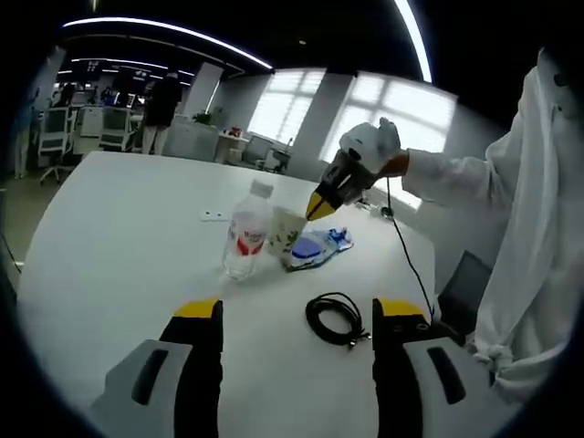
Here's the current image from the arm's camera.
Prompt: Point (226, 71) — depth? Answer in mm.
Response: I'd say 4558 millimeters.

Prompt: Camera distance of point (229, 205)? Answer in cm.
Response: Point (229, 205) sits about 57.1 centimeters away.

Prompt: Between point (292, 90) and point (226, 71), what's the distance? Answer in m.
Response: Around 3.176 meters.

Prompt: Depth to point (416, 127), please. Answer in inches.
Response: Roughly 79.5 inches.

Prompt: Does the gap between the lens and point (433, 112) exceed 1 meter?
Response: yep

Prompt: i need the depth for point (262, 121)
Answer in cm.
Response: About 396.0 centimeters.

